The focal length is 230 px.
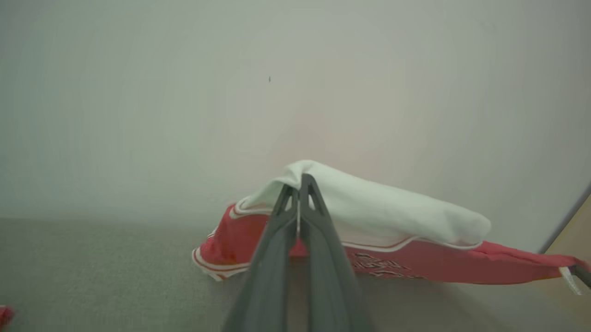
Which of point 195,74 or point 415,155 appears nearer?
point 195,74

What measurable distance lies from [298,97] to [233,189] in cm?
22.7

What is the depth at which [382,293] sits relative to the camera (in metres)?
0.316

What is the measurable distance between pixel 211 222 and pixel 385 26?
53.4 centimetres

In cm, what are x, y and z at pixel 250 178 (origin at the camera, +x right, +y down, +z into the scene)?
(-9.4, 0.6, 46.7)

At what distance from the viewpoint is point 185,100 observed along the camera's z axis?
381 mm

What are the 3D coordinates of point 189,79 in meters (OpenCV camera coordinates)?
(-0.178, -0.163, 0.371)

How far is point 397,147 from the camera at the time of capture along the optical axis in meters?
0.543

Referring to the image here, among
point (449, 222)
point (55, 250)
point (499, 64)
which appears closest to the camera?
point (449, 222)

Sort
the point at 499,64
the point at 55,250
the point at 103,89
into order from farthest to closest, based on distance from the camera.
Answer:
the point at 499,64
the point at 103,89
the point at 55,250

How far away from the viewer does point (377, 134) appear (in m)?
0.513

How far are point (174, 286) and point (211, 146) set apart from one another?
0.823 ft

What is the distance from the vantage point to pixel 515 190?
74.6cm

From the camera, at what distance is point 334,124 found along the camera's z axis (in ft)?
1.558

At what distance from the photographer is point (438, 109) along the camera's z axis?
0.534 m

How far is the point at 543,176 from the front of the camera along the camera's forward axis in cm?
77.0

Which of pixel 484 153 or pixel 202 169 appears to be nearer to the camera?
pixel 202 169

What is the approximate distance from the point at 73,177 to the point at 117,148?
0.094 m

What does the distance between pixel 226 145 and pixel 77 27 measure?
10.80 inches

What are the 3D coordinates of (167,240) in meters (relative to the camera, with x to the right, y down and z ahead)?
(-0.184, 0.093, 0.317)

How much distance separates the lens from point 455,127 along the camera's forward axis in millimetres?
571

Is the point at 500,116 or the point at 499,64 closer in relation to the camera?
the point at 499,64

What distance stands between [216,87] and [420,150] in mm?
500
